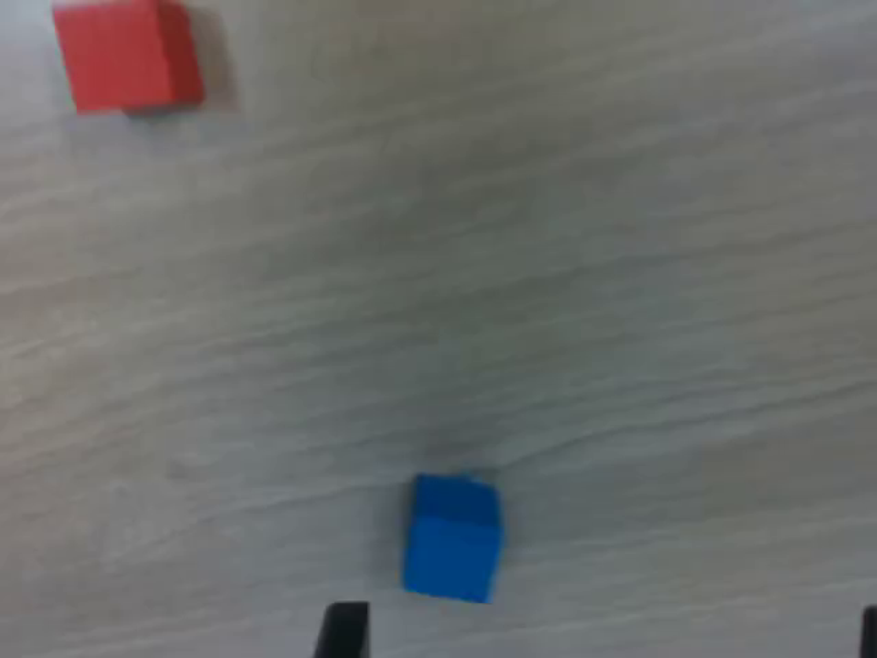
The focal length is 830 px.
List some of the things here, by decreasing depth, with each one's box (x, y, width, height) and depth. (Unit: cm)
blue cube: [403, 474, 100, 129], 23.4 cm
red cube: [53, 0, 151, 114], 20.1 cm

